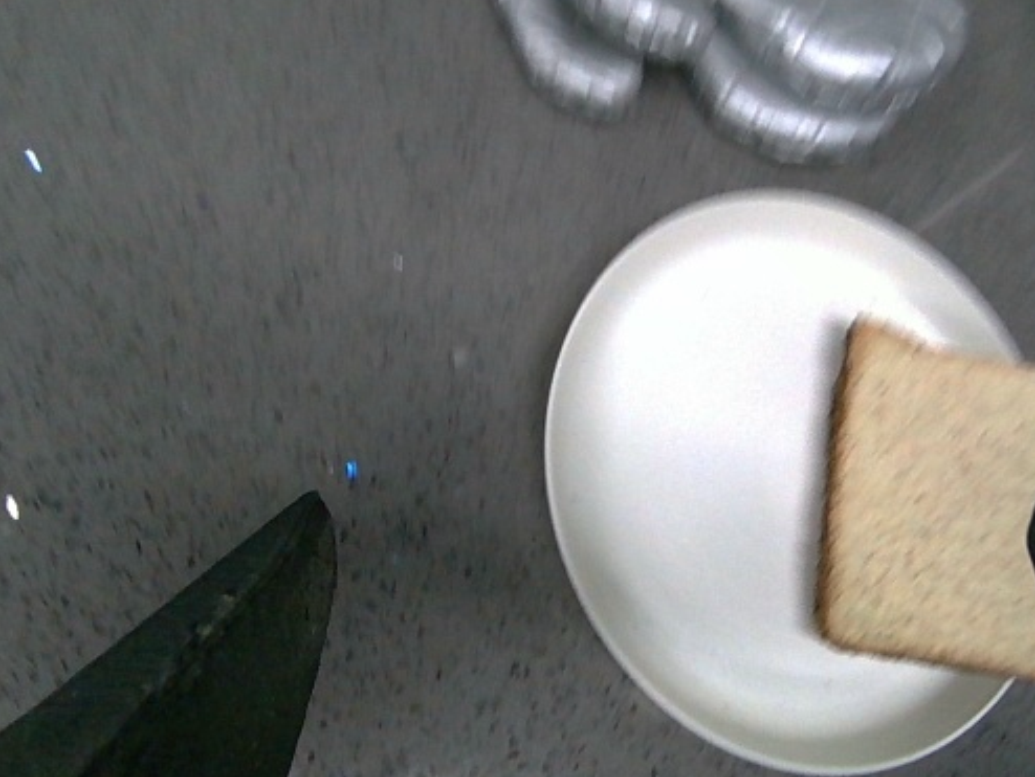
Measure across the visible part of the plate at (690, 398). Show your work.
Physical size: about 19.0 cm
Edges: (769, 766), (787, 194)
Size in the image = sqrt((787 - 769)^2 + (766 - 194)^2) = 572 px
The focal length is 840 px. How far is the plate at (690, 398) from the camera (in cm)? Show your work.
Depth = focal length * physical size / size in the image = 840 * 19.0 / 572 = 27.9 cm
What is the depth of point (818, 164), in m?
0.34
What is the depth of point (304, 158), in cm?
27.1
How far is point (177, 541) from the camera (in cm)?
22.5
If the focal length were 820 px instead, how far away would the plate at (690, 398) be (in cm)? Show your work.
Depth = focal length * physical size / size in the image = 820 * 19.0 / 572 = 27.2 cm
